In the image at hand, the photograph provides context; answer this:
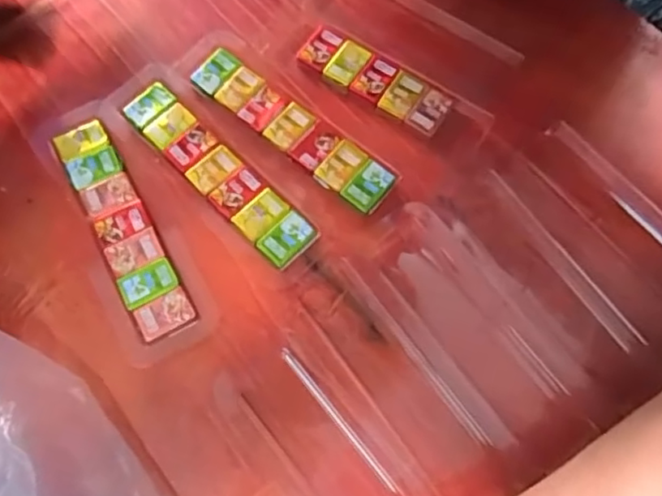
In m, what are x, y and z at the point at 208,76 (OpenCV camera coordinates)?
(-0.066, -0.091, 0.314)

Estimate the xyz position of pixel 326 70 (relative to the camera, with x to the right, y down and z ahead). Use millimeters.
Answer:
(-4, -94, 319)

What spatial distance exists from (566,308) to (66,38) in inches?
11.80

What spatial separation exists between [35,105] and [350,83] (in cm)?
17.0

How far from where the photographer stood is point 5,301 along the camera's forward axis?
0.906 feet

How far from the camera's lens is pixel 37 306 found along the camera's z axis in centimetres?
27.7

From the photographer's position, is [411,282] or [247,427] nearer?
[247,427]

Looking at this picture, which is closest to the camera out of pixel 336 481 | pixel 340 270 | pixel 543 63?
pixel 336 481

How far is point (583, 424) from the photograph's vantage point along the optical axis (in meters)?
0.28

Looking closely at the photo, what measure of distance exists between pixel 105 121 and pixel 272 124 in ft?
0.29

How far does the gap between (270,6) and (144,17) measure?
72mm

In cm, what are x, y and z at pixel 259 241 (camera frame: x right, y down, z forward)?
(-3.5, -0.4, 28.6)

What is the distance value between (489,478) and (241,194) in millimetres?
168

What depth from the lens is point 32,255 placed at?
285 mm

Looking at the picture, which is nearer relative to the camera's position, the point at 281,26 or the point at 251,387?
the point at 251,387

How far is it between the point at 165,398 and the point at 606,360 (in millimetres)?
200

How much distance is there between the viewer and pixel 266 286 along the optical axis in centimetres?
28.8

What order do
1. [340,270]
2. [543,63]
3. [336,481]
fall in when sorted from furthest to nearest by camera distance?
[543,63]
[340,270]
[336,481]

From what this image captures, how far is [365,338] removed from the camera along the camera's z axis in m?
0.28

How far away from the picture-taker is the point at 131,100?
306 mm

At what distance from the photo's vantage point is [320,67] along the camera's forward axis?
32.2cm

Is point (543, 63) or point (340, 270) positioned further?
point (543, 63)

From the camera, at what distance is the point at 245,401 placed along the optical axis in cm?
27.2
